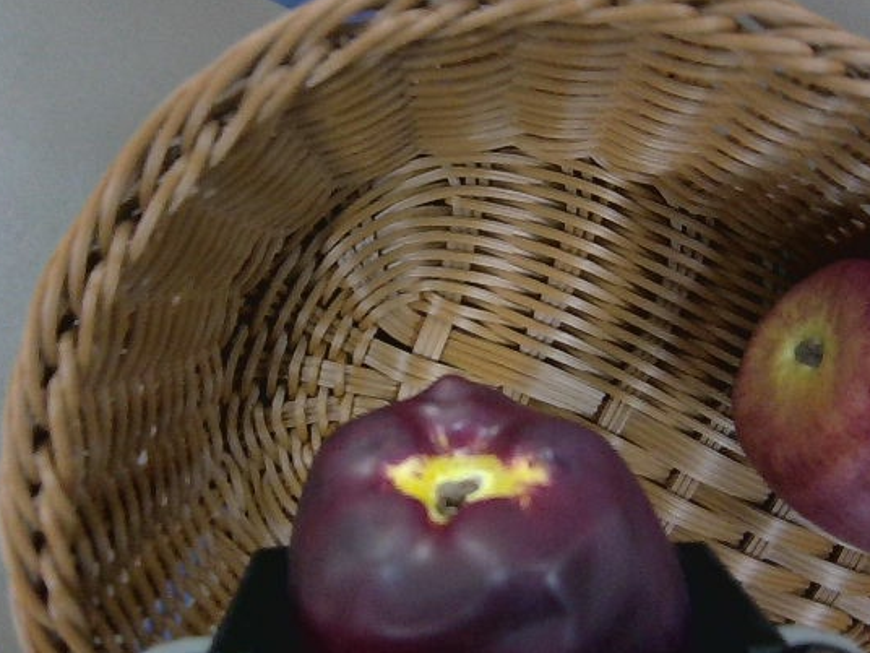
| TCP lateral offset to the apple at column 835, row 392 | 84 millimeters to the right |
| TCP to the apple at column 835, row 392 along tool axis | 18 millimeters |
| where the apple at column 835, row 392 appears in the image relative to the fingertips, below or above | above |
